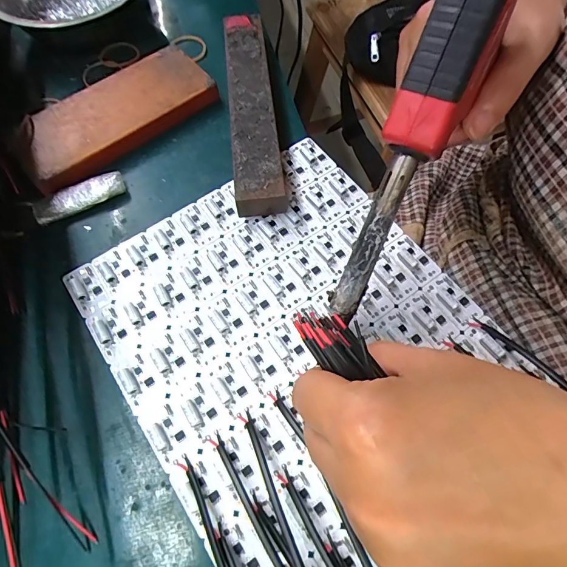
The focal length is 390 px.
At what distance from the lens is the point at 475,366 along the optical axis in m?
0.15

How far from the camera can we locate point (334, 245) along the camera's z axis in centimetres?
25.9

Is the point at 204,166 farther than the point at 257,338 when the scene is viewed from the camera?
Yes

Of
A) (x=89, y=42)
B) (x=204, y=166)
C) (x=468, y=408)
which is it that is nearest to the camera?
(x=468, y=408)

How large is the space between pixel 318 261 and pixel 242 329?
6.5 cm

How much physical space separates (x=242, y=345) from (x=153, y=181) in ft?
0.45

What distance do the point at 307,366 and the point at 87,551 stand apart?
0.14m

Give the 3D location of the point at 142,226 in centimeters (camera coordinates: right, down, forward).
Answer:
(-9.5, -3.8, 26.6)

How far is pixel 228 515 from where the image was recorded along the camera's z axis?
0.643 feet

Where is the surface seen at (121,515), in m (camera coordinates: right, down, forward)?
(-0.081, 0.117, 0.198)

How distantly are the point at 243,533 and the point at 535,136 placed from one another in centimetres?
26.5

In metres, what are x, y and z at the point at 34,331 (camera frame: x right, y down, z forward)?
(-0.150, 0.029, 0.236)

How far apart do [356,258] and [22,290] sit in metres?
0.21

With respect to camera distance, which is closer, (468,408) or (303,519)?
(468,408)

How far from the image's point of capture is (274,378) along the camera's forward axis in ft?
0.73

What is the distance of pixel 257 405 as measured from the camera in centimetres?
21.8

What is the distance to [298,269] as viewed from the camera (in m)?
0.25

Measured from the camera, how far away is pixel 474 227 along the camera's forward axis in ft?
0.99

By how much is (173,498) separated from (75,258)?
0.16m

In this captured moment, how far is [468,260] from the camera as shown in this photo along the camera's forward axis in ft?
0.92

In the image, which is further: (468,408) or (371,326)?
(371,326)

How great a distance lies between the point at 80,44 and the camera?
1.079 ft

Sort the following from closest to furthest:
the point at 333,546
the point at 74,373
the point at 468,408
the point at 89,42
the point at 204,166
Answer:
the point at 468,408
the point at 333,546
the point at 74,373
the point at 204,166
the point at 89,42
